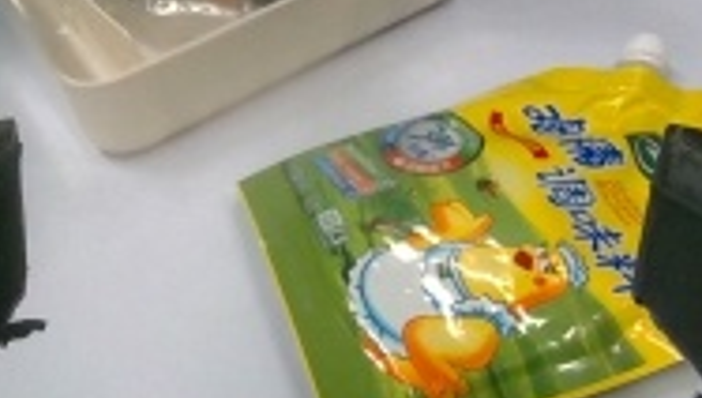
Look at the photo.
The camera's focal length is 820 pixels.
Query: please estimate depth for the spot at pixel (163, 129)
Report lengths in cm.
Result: Around 37.0 centimetres.
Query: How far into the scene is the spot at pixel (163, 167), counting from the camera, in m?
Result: Around 0.368 metres.
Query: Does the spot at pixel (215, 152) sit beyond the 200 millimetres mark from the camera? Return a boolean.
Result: True
